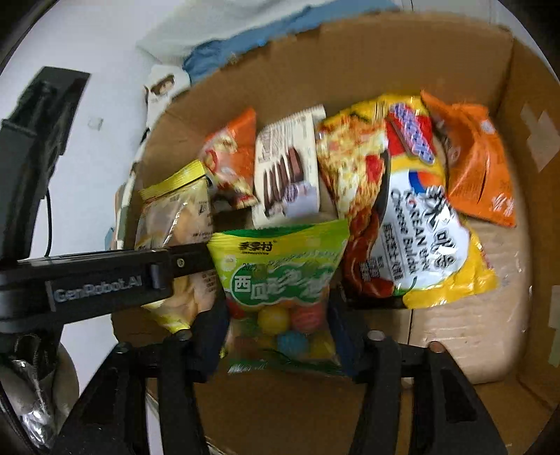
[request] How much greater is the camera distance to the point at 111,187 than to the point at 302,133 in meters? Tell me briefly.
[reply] My estimate is 0.633 m.
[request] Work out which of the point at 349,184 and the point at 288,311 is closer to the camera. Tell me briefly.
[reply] Should be the point at 288,311.
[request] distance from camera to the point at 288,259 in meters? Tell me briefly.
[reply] 0.099 m or so.
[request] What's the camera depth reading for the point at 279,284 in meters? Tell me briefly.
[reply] The point at 279,284 sits about 0.101 m away.
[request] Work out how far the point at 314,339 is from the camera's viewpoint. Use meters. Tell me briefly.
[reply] Maybe 0.101 m.
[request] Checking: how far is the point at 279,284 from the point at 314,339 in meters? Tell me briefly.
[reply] I get 0.035 m.
